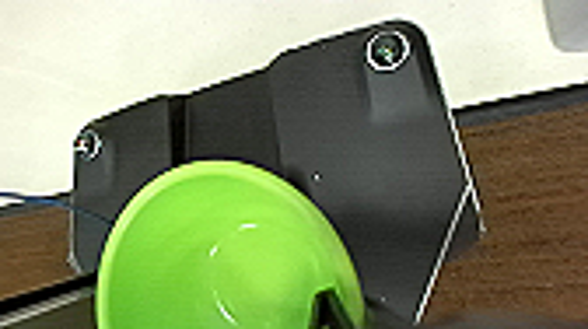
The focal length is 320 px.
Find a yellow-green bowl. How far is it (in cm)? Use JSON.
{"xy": [222, 257], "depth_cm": 17.3}
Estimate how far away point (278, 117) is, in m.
0.459
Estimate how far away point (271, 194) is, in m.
0.150
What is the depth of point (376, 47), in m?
0.417
